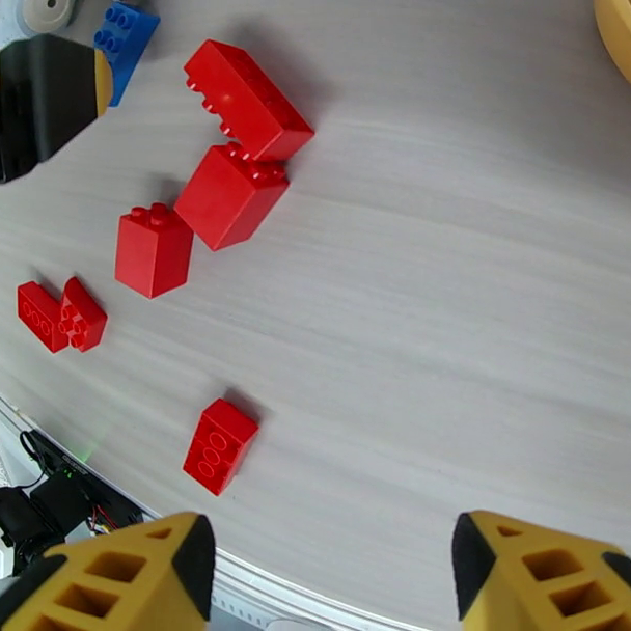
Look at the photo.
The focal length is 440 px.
**Determine the axial distance between the fingertips and the stray blue lego near <122, 37>.**
18.1 centimetres

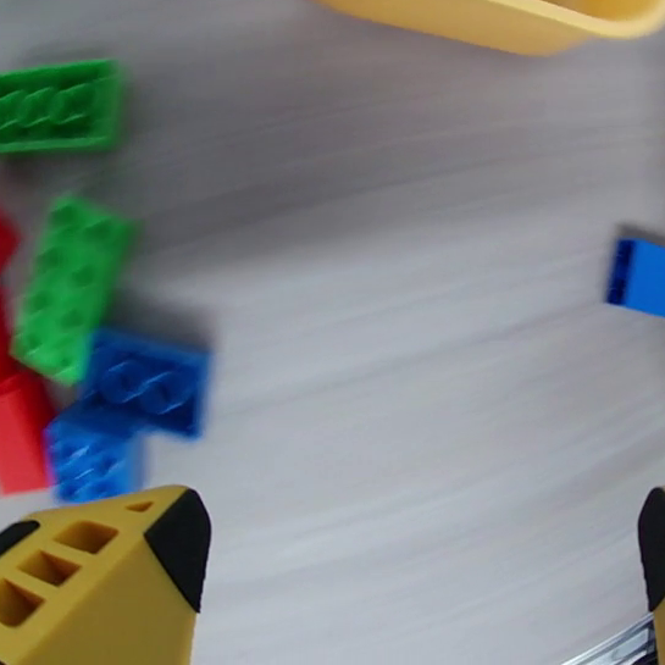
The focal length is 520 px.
**Determine the axial distance between the fingertips and the green brick near <54, 106>.**
9.6 centimetres

